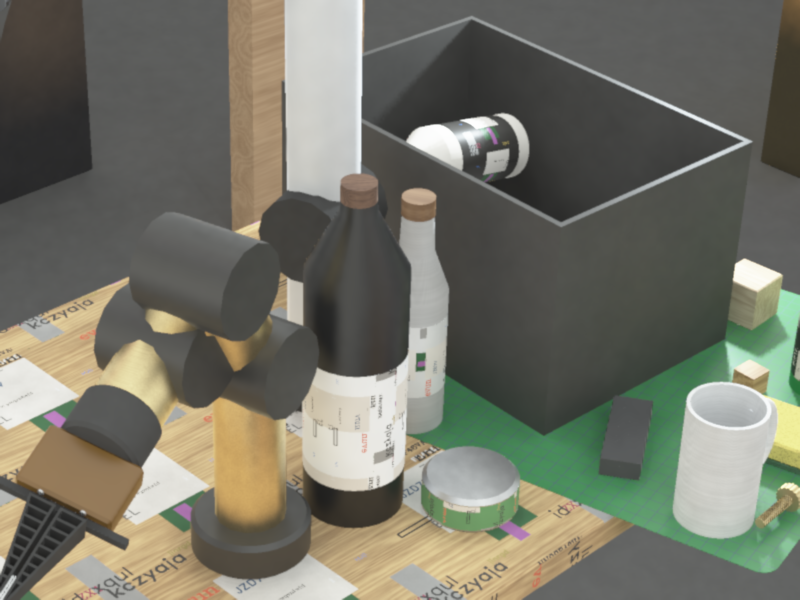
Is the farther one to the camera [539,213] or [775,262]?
[775,262]

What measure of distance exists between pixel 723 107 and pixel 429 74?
8.760 feet

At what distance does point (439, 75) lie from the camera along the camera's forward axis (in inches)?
79.96

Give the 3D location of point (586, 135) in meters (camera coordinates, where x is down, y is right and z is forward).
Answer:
(-0.168, 0.190, 1.957)

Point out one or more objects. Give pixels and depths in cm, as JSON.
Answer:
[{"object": "bottle", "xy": [356, 363], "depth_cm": 155.1}]

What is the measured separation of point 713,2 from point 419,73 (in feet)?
10.751

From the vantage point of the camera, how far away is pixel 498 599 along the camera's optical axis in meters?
1.581

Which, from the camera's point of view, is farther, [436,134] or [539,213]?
[436,134]

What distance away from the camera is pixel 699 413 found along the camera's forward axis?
5.406 ft

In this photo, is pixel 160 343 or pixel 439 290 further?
pixel 439 290

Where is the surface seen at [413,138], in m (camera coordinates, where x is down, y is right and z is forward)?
(-0.160, 0.013, 1.899)

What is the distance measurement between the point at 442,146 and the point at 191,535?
50.2cm

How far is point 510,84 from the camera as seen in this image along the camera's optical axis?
6.620ft

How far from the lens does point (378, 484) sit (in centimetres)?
162.1

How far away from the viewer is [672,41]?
490.2 centimetres

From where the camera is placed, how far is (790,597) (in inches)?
119.65

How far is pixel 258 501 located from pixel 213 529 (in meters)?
0.049

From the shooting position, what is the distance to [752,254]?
397.4 centimetres
